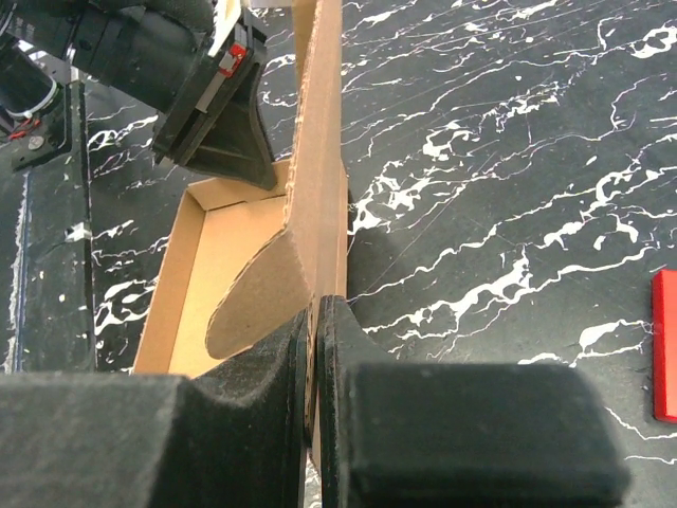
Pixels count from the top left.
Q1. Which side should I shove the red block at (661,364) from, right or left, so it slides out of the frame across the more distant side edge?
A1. right

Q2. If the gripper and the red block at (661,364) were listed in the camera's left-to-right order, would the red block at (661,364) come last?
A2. yes

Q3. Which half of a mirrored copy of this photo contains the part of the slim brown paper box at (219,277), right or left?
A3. right

